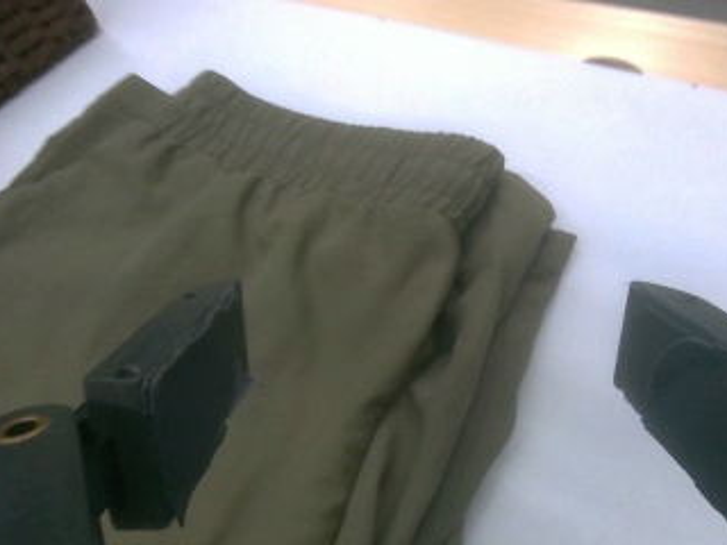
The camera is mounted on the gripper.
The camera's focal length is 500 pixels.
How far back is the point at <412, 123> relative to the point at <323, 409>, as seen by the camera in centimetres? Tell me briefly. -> Around 10.3 centimetres deeper.
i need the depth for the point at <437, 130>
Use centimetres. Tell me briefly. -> I'd say 27.8 centimetres.
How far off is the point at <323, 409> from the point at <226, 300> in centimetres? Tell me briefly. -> Estimated: 10.3 centimetres.
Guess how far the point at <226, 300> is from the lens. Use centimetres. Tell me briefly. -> 8.9 centimetres or so.
